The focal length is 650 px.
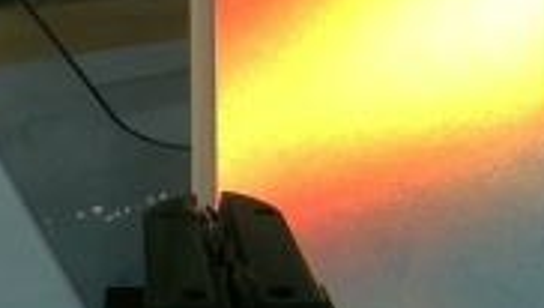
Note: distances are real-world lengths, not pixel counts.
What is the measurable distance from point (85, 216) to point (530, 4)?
152 millimetres

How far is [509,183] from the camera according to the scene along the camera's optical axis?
113mm

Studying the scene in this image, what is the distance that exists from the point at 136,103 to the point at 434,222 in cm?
27.0

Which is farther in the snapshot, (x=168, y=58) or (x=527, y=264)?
(x=168, y=58)

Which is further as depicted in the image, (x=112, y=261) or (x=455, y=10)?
(x=112, y=261)

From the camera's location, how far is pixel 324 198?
10.9 centimetres

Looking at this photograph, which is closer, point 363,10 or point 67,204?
point 363,10

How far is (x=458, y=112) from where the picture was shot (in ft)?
0.37

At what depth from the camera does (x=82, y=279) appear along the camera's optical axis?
23.9cm

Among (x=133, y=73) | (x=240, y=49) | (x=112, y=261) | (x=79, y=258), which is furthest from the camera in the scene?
(x=133, y=73)

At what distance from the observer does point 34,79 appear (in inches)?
8.87

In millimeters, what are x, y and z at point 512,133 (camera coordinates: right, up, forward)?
(37, 3, 114)

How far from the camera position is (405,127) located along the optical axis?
11.2 centimetres

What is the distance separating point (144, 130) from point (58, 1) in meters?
0.08

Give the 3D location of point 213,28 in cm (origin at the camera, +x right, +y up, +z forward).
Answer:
(-0.9, 1.9, 10.3)

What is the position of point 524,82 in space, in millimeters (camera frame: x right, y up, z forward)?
(39, 11, 115)

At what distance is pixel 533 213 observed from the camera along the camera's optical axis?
0.372 ft

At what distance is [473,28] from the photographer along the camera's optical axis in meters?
0.12

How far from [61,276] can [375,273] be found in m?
0.18

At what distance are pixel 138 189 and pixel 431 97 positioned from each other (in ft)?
0.33

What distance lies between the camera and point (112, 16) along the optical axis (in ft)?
1.21

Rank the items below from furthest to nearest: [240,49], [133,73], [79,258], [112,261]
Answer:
1. [133,73]
2. [79,258]
3. [112,261]
4. [240,49]

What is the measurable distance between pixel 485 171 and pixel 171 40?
0.33 meters
